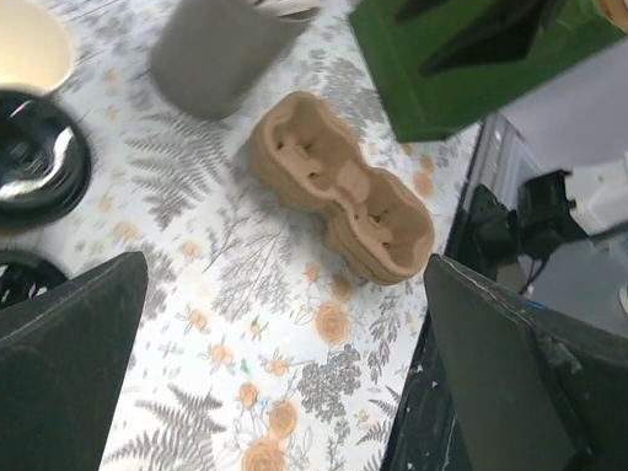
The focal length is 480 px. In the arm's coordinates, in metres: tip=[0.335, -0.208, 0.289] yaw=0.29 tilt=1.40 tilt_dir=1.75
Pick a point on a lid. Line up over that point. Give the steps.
Lid: at (9, 154)
Going straight down, the gripper lands at: (96, 379)
Gap right in the image ≈ -0.091 m
Gap up in the image ≈ 0.101 m
Image right, in the arm's axes = (cos(yaw), sin(yaw)) = (cos(0.29), sin(0.29)) = (0.958, 0.286)
Image up, in the arm's axes = (-sin(yaw), cos(yaw)) = (-0.286, 0.958)
Move = gap right * image right + gap up * image up = -0.091 * (0.958, 0.286) + 0.101 * (-0.286, 0.958) = (-0.116, 0.071) m
New position = tip + move = (0.335, -0.208) + (-0.116, 0.071) = (0.219, -0.137) m
Distance to move = sqrt((-0.116)^2 + 0.071^2) = 0.136 m
Lined up before the move (within 0.02 m)? 0.136 >= 0.02, so no
